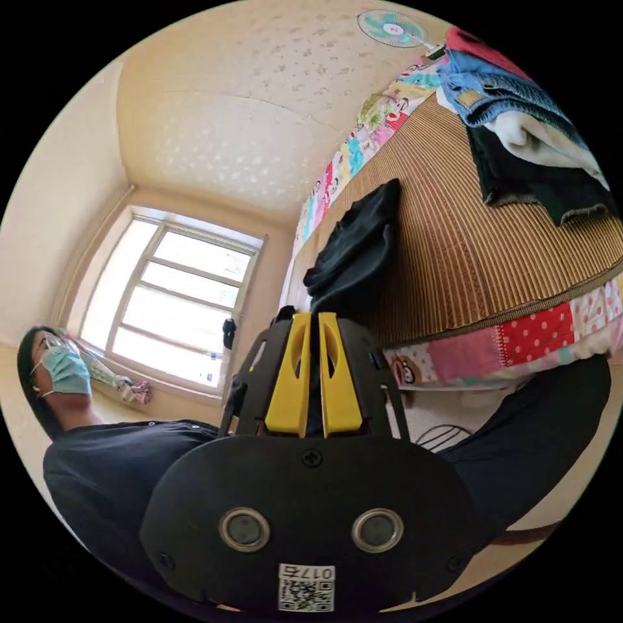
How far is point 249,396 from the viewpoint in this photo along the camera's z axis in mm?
67

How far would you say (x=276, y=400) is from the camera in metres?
0.067

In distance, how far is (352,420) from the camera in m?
0.060

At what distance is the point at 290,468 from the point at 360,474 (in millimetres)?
20

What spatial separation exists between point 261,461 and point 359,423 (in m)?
0.037

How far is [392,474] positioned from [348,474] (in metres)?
0.013

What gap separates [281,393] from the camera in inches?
2.74

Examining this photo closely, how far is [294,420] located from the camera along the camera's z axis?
0.061 m

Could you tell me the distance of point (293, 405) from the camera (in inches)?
2.58

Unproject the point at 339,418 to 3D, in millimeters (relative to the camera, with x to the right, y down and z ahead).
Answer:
(10, 37, 61)

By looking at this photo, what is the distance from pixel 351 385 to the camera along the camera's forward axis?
73 mm

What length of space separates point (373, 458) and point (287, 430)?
0.031m

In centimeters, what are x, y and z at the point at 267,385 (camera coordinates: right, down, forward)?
(-1.9, 2.8, 7.2)

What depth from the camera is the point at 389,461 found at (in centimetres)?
4.2

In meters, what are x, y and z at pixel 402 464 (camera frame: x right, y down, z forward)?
(0.027, 0.044, 0.041)

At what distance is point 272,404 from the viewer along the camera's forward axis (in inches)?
2.58
